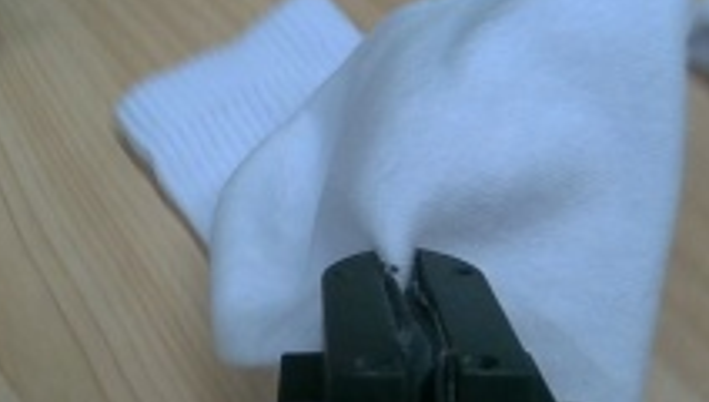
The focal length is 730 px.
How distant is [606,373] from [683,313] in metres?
0.07

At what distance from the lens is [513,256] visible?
114 millimetres

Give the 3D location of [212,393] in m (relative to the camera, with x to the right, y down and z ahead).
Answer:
(-0.033, 0.044, 0.162)

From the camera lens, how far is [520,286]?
11.2 centimetres

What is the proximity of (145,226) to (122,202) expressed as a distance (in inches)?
0.42

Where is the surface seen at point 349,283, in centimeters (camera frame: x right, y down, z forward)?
(-0.1, 1.1, 9.5)

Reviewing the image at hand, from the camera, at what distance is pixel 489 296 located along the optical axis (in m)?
0.09

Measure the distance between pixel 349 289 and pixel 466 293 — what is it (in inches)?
0.58

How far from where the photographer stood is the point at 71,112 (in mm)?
212

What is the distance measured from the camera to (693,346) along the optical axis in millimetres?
160

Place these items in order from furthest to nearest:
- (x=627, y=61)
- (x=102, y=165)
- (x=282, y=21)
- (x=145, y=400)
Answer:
(x=282, y=21) > (x=102, y=165) > (x=145, y=400) > (x=627, y=61)

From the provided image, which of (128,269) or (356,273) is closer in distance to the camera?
(356,273)

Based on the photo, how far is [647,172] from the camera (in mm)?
126

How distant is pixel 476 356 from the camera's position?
7.6 centimetres

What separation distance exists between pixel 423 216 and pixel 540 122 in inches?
1.10

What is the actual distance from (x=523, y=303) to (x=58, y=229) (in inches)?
5.17

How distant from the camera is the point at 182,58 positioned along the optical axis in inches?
8.67

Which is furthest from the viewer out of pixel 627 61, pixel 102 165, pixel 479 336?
pixel 102 165

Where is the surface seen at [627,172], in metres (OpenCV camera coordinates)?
(0.046, -0.005, 0.124)

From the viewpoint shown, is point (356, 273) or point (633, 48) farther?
point (633, 48)

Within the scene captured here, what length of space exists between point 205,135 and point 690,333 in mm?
131

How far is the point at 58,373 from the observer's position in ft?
0.55

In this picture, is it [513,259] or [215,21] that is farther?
[215,21]
